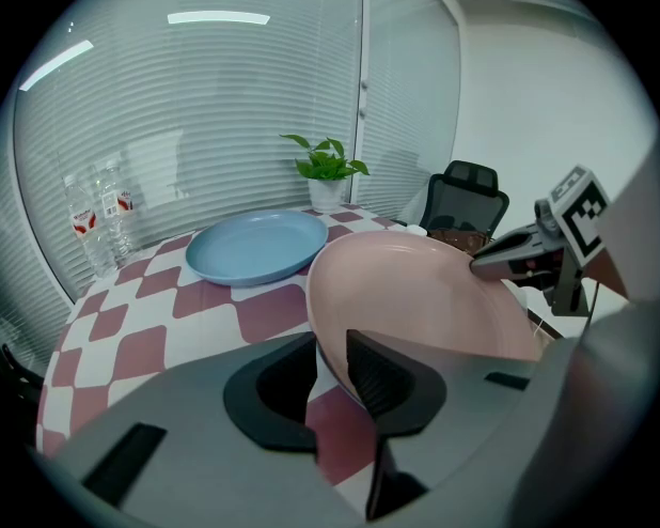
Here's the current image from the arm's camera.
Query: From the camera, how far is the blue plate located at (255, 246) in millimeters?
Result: 284
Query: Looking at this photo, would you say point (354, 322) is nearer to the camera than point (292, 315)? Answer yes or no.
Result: yes
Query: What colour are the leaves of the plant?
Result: The leaves are green.
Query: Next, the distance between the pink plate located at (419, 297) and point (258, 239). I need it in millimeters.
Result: 290
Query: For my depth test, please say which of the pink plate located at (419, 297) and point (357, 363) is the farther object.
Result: pink plate located at (419, 297)
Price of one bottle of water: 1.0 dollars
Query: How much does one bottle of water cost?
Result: 1.0 dollars
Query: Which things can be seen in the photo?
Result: Two plates, a potted plant, clear bottles, a mesh-backed chair and grippers are in view.
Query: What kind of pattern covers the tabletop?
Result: A checkered pattern
